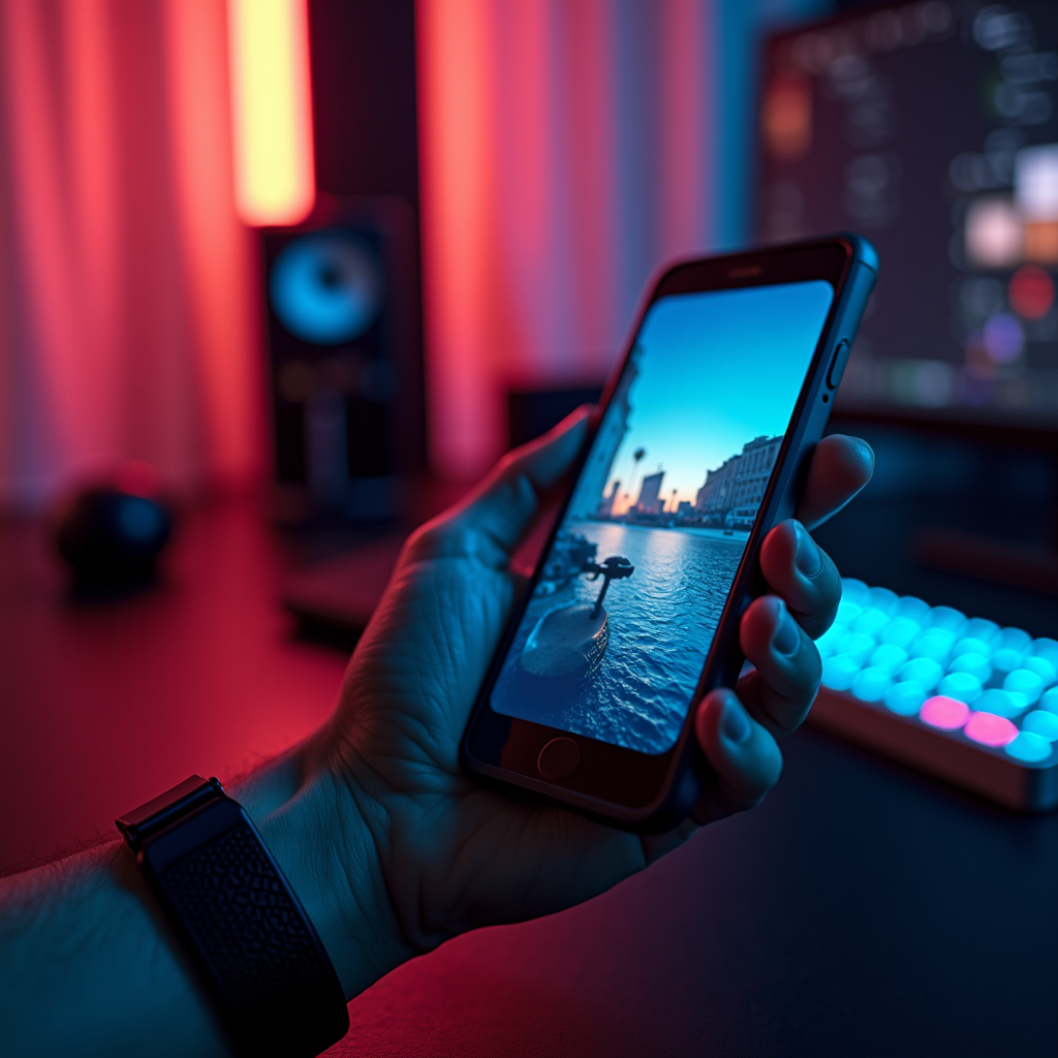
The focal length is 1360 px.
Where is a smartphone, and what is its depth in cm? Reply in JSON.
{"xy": [668, 531], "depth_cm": 30.9}
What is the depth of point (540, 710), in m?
0.297
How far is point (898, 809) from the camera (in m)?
0.311
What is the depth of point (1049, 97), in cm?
44.2
